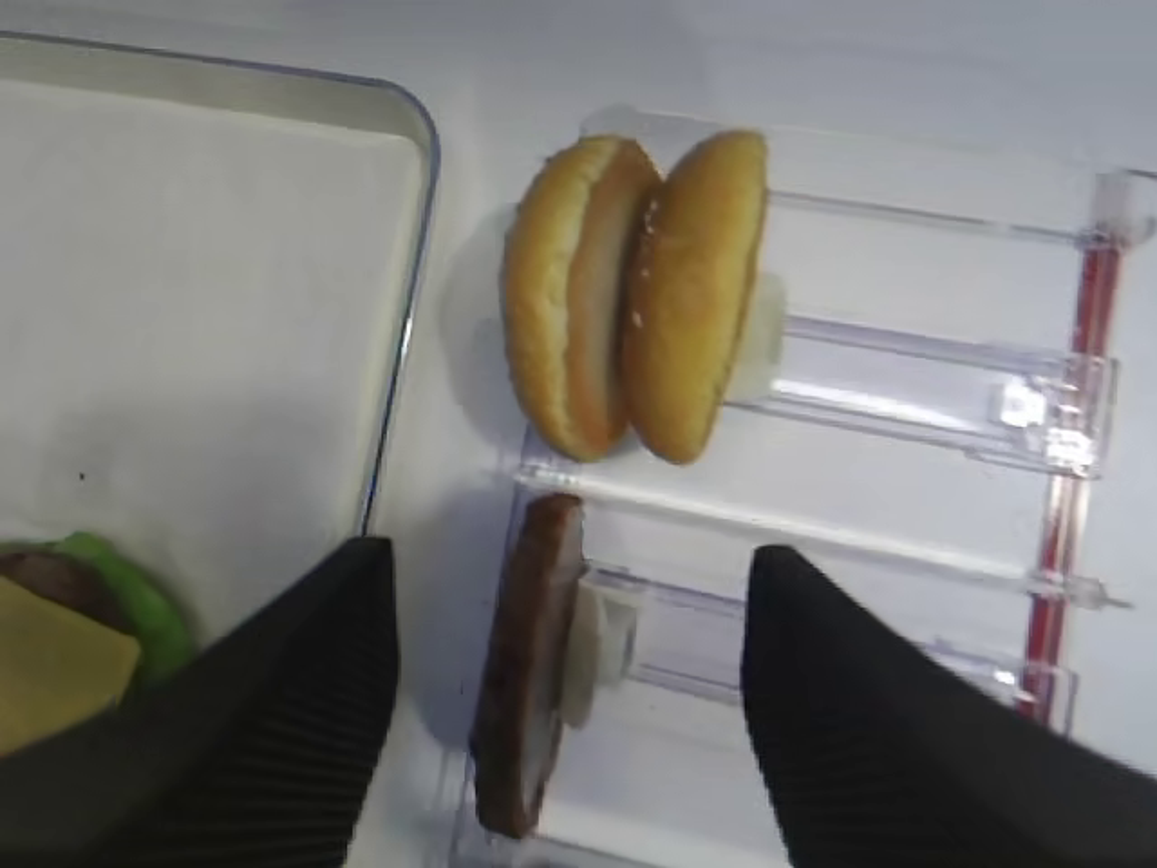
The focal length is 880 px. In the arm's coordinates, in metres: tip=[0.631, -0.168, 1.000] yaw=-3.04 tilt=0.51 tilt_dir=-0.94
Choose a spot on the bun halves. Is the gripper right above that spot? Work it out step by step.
Bun halves: pixel (633, 295)
Spot straight below the gripper: (725, 511)
Gap right in the image ≈ -0.016 m
Gap up in the image ≈ 0.062 m
Image right, in the arm's axes = (cos(yaw), sin(yaw)) = (cos(-3.04), sin(-3.04)) = (-0.995, -0.101)
Image up, in the arm's axes = (-sin(yaw), cos(yaw)) = (0.101, -0.995)
Move = gap right × image right + gap up × image up = -0.016 × (-0.995, -0.101) + 0.062 × (0.101, -0.995) = (0.022, -0.060) m
Target = tip + move = (0.631, -0.168) + (0.022, -0.060) = (0.653, -0.228) m
Length of the move = √(0.022² + (-0.060)²) = 0.064 m
Lined up (within 0.02 m)? 0.064 ≥ 0.02, so no
